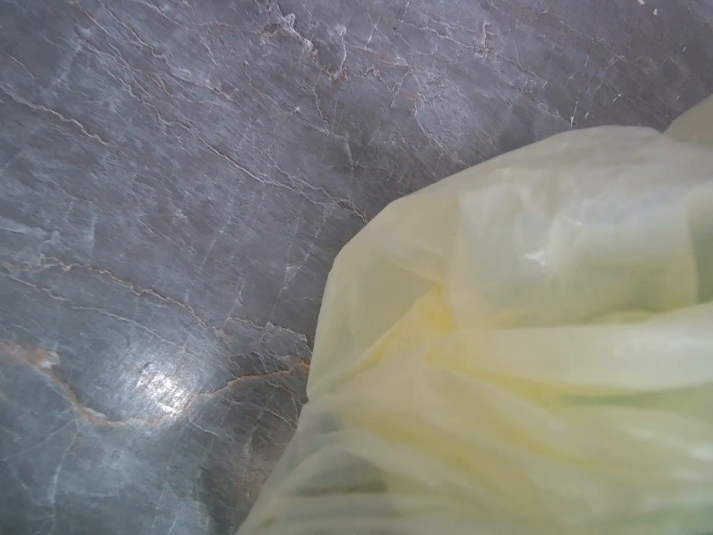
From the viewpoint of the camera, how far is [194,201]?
121mm

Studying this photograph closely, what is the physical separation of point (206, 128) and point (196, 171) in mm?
19

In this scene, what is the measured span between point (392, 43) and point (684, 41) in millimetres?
233

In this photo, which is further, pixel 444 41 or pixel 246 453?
pixel 444 41

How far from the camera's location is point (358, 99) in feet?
0.478

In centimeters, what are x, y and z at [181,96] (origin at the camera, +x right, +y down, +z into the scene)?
(-7.6, -6.9, 12.2)

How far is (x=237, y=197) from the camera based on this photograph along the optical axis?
0.127 metres

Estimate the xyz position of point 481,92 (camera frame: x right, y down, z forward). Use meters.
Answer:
(0.070, -0.092, 0.168)

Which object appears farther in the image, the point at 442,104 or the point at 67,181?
the point at 442,104

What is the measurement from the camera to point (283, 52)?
13.6 centimetres

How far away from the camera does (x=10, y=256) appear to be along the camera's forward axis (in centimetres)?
10.2

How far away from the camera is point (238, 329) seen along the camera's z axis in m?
0.124

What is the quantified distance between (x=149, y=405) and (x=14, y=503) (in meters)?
0.049

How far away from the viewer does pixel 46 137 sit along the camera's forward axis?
107 millimetres

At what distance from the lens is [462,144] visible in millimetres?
162

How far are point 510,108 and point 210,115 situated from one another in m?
0.162

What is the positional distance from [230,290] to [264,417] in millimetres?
52

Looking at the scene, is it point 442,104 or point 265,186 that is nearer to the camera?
point 265,186

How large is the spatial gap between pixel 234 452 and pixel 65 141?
0.134 m

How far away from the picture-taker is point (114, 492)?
0.356ft

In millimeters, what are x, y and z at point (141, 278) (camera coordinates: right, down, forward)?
(-86, 4, 114)
